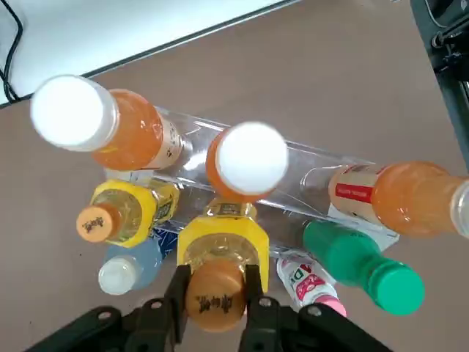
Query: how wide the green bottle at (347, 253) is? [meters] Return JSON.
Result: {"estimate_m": 0.054}
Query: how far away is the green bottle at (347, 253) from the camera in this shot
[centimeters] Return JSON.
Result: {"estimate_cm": 31.5}
